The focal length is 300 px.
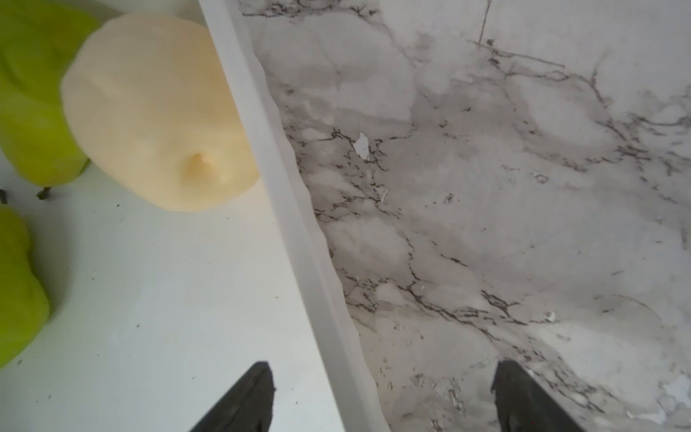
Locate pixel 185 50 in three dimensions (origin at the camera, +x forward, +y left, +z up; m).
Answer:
(0.116, 0.057, 0.056)

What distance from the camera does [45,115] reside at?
144mm

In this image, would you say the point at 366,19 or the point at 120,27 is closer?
the point at 120,27

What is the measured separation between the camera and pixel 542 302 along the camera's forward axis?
134mm

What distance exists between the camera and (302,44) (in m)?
0.175

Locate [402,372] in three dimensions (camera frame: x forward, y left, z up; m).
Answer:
(0.148, -0.029, -0.071)

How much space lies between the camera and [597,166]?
0.131 meters

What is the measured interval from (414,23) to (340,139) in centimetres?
7.1

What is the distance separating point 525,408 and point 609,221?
0.104m

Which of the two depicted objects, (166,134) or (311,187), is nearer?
(166,134)

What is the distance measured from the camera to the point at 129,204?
0.646ft

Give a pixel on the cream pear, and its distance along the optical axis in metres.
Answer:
(156,118), 0.112 metres

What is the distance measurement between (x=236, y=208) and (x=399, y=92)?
0.354 feet

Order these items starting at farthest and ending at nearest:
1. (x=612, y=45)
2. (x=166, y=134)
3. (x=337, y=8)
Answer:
(x=337, y=8) > (x=612, y=45) > (x=166, y=134)

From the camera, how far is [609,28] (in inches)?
5.27

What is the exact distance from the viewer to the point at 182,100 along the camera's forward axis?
0.363 feet

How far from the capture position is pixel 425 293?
0.484 feet

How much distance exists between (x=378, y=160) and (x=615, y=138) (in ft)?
0.372
